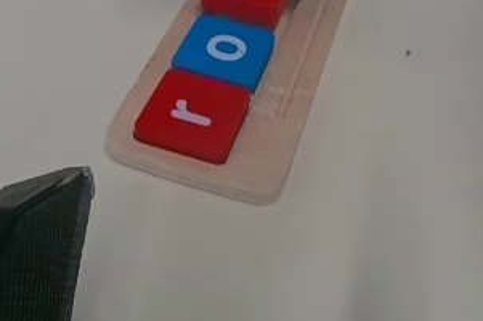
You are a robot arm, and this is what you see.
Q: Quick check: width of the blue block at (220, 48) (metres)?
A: 0.033 m.
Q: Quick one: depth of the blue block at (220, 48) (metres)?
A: 0.243 m.
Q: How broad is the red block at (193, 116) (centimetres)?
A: 3.4 cm.
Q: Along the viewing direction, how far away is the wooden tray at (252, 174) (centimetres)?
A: 21.6 cm.
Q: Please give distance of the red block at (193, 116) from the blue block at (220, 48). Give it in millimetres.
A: 35 mm.
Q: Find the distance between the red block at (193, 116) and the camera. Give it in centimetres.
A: 22.0 cm.
